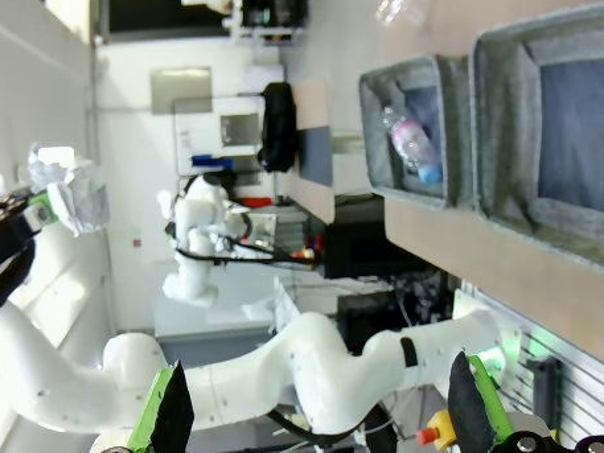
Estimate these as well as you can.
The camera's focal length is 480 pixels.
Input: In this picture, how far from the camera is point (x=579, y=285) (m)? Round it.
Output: 0.5 m.
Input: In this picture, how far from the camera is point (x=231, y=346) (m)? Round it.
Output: 5.1 m.
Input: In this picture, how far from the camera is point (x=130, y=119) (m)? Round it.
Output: 5.1 m.
